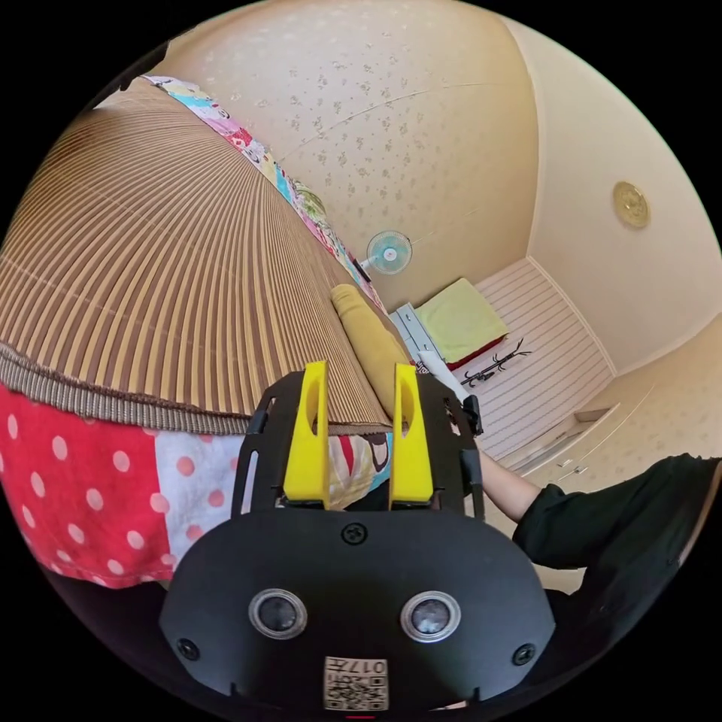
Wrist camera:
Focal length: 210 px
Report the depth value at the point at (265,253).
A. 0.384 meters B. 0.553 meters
A
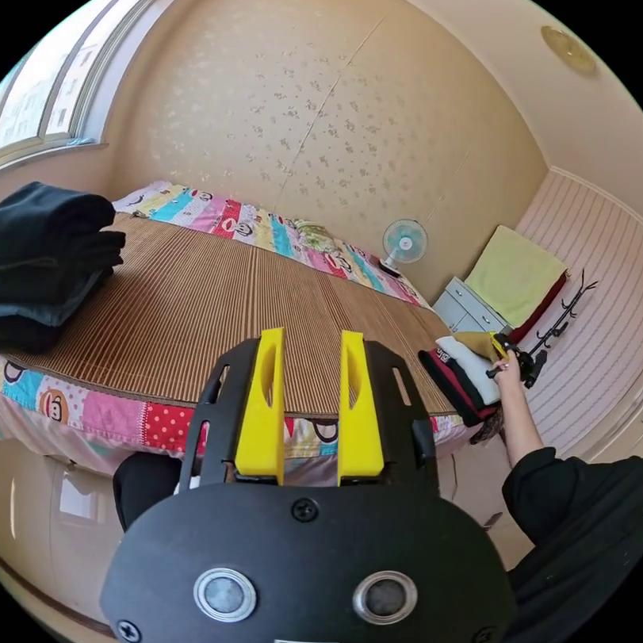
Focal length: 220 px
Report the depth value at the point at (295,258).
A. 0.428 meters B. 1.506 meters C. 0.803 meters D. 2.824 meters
B
